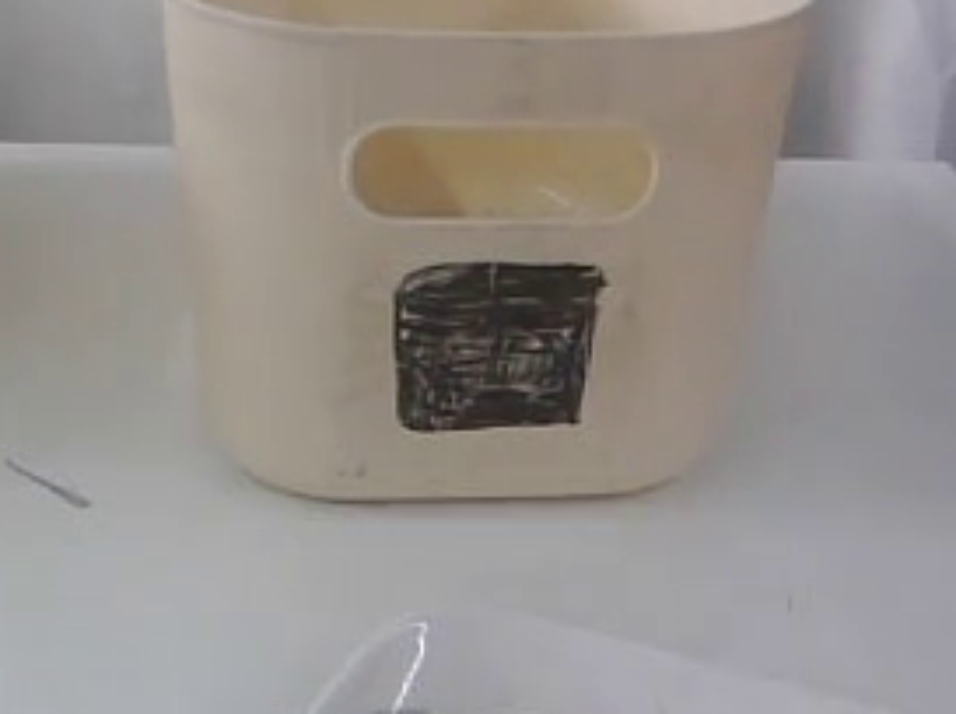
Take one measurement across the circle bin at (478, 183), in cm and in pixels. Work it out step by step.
Real size ≈ 14.4 cm
Opposite edges: (180, 162), (775, 162)
Apparent size = 775 − 180 = 595 px
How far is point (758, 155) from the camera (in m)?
0.414
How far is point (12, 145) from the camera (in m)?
0.675
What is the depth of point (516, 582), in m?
0.436
